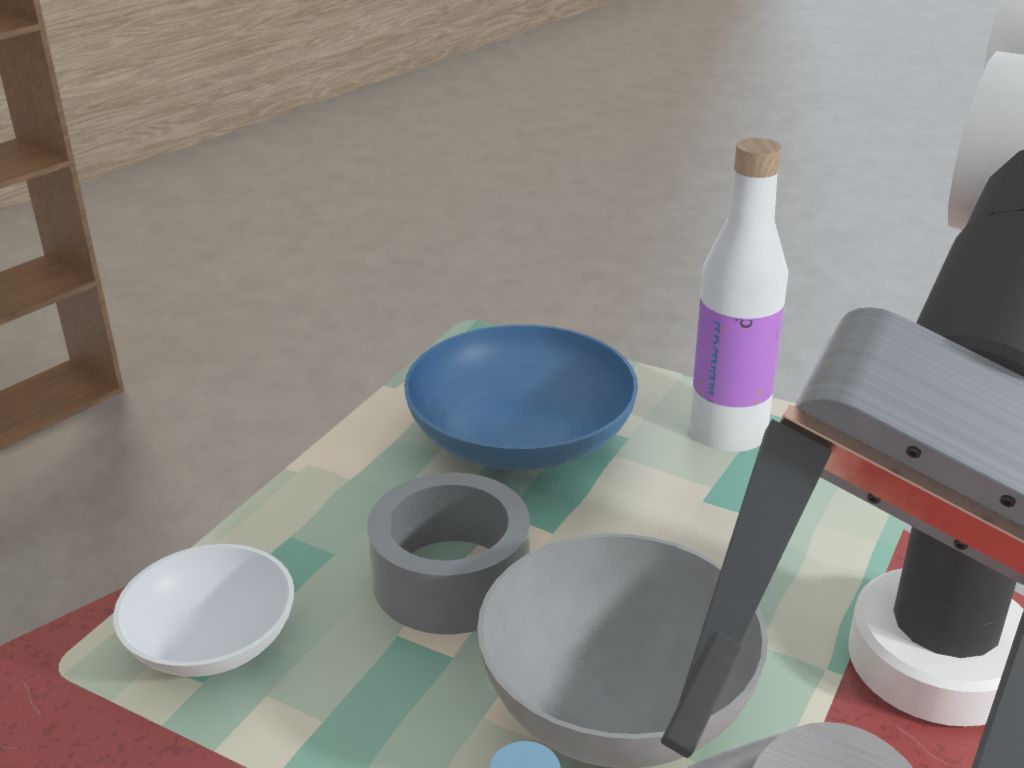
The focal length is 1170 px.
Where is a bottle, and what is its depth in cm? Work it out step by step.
Pixel: (741, 309)
Edges: (725, 450), (760, 138)
Span in the image = sqrt((760 - 725)^2 + (450 - 138)^2) = 314 px
Physical span: about 23.5 cm
Distance from the camera = focal length * physical span / span in the image = 1170 * 23.5 / 314 = 87.6 cm
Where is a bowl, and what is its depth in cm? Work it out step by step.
Pixel: (204, 609)
Edges: (115, 630), (293, 591)
Span in the image = sqrt((293 - 115)^2 + (630 - 591)^2) = 182 px
Physical span: about 10.5 cm
Distance from the camera = focal length * physical span / span in the image = 1170 * 10.5 / 182 = 67.5 cm
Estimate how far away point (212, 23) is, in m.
3.173
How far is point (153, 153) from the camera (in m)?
3.169
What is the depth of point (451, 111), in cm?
347.5
